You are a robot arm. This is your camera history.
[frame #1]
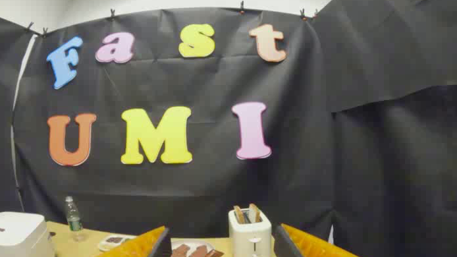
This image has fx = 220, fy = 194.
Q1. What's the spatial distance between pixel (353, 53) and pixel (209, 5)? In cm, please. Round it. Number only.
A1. 96

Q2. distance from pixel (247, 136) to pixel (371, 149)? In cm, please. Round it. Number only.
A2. 59

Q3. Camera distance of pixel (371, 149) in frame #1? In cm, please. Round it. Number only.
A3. 77

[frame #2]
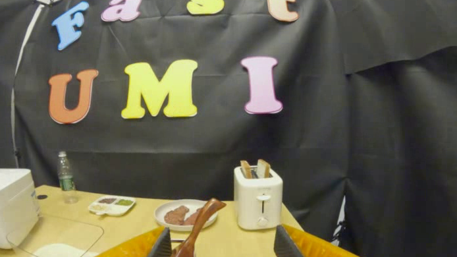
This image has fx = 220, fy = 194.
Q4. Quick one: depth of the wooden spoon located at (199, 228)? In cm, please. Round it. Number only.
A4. 33

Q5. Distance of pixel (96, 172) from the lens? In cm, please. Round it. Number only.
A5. 85

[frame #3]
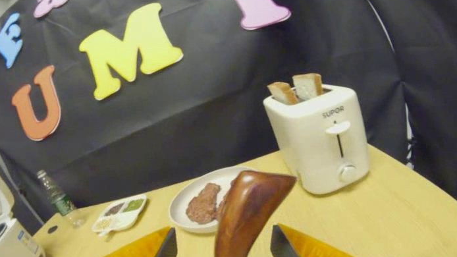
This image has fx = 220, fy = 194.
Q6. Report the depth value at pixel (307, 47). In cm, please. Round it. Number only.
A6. 60

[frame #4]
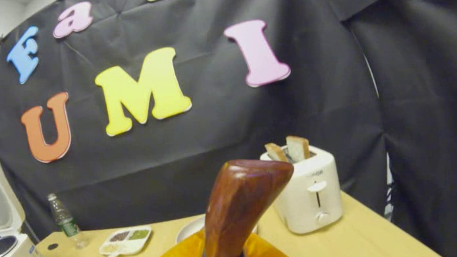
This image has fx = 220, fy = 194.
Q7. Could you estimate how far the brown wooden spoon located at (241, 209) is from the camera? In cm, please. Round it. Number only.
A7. 8

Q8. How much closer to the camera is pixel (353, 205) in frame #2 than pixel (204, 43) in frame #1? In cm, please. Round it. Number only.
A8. 27

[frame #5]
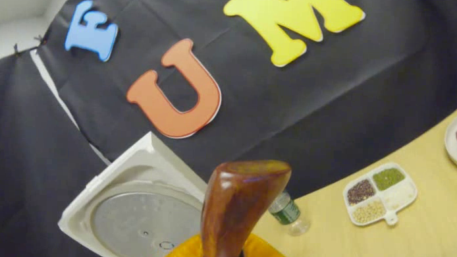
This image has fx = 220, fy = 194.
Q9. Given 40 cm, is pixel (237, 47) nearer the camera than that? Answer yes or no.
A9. No.

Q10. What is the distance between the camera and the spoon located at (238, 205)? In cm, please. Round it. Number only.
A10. 8

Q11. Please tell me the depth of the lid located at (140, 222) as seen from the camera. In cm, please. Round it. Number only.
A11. 22

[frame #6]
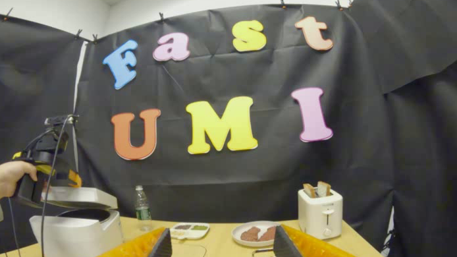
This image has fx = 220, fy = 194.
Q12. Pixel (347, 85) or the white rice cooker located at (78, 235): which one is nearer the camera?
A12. white rice cooker located at (78, 235)

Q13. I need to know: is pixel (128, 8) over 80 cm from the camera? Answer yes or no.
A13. Yes.

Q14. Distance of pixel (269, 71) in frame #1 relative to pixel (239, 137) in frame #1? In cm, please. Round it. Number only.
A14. 45

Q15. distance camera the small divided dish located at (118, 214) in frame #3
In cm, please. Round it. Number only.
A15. 45

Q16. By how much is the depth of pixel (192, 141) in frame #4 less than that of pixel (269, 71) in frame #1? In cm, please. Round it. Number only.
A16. 36

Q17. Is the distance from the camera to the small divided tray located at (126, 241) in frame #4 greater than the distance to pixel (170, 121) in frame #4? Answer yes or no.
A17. No.

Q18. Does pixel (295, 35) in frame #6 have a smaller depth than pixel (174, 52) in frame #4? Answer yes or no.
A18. No.

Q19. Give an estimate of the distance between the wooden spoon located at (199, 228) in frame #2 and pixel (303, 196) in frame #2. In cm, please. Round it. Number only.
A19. 74

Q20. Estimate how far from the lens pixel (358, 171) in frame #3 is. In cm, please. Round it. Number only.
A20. 29

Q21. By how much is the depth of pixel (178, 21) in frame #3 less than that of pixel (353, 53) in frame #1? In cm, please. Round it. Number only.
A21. 26

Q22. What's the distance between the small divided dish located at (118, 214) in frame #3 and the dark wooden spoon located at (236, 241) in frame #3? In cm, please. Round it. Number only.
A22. 50

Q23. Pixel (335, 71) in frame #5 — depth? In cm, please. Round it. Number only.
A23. 53

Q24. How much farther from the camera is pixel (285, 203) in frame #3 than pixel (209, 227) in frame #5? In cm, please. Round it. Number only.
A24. 25

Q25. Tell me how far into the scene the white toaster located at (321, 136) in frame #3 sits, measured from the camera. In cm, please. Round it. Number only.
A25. 27

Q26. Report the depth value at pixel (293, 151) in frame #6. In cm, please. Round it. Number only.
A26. 99

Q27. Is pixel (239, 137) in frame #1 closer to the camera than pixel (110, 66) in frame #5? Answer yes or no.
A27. No.

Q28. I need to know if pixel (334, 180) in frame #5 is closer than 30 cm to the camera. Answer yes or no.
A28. No.

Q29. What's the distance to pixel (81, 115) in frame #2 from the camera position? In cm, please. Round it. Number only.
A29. 85

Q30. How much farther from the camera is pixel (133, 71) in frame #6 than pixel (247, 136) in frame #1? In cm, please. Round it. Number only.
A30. 15

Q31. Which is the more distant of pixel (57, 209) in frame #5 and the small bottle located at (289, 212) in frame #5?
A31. pixel (57, 209) in frame #5

